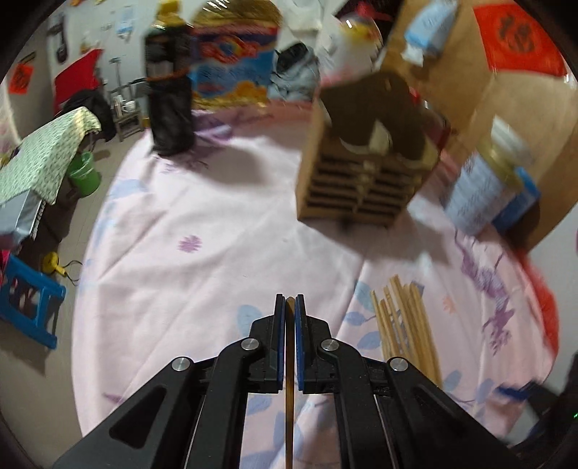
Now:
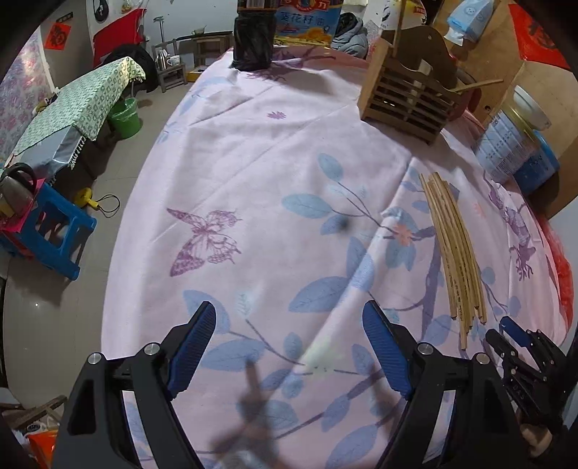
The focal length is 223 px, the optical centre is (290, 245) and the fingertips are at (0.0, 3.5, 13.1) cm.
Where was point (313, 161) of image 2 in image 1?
[231, 321]
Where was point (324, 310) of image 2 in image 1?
out of view
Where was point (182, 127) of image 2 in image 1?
[93, 280]
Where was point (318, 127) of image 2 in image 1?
[239, 256]
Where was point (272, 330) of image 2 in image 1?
out of view
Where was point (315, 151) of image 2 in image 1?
[234, 304]
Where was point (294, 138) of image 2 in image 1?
[210, 285]
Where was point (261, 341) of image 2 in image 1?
out of view
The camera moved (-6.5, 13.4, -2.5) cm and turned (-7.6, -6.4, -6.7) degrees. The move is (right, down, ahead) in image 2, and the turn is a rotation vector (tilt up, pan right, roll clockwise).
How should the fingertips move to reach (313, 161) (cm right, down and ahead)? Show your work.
Match in image 1: (231, 321)
Lens distortion: too large to triangulate
Depth ≈ 23.7 cm
Right of the camera ≈ 2.6 cm
Down from the camera ≈ -9.5 cm
Offset = (right, down, depth) - fingertips = (2.6, -9.5, 23.7) - (0.0, 3.5, 13.1) = (2.6, -13.0, 10.6) cm
Between the fingers? no
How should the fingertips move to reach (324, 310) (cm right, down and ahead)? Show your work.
Match in image 1: out of view, so can't triangulate
Depth ≈ 17.1 cm
Right of the camera ≈ 2.7 cm
Down from the camera ≈ 5.2 cm
Offset = (right, down, depth) - fingertips = (2.7, 5.2, 17.1) - (0.0, 3.5, 13.1) = (2.7, 1.7, 4.0) cm
Between the fingers? no
